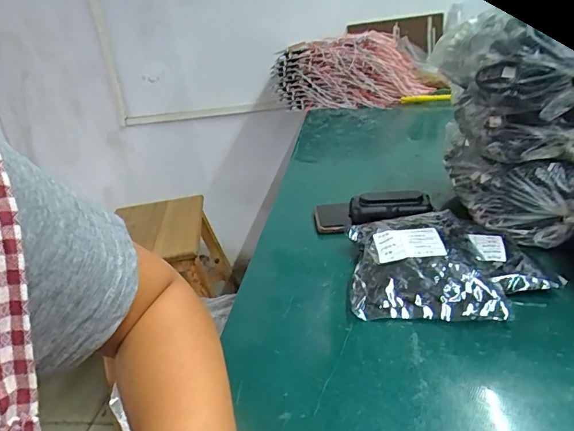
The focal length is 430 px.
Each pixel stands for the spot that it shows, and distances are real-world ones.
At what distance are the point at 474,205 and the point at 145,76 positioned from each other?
1.317 m

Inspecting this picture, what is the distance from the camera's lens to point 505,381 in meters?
0.340

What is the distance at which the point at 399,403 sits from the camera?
329 mm

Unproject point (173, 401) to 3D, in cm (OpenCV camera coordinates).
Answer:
(-6.7, 10.9, 25.5)

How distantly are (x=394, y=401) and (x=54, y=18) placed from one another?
1647mm

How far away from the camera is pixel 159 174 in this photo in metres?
1.678

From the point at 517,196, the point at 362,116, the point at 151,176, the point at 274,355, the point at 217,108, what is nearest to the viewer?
the point at 274,355

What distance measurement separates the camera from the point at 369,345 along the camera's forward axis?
1.275 ft

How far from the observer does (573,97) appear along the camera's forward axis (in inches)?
16.67

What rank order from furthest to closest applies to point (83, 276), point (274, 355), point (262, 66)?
point (262, 66) > point (274, 355) > point (83, 276)

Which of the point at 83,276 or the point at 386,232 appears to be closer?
the point at 83,276

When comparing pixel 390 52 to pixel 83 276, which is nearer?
pixel 83 276

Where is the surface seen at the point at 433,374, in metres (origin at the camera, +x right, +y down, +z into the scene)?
(0.119, 0.130, 0.353)

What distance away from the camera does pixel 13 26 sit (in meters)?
1.507

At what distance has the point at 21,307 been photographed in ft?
0.599

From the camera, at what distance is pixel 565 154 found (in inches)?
18.20

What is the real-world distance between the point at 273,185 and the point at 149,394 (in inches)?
48.17

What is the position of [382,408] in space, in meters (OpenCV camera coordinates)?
(0.072, 0.145, 0.327)

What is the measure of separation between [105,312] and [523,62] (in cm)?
42.9

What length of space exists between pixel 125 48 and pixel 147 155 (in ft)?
1.236

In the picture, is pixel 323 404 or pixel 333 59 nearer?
pixel 323 404

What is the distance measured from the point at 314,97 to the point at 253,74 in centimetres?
22.0

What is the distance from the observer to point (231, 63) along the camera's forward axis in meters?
1.354
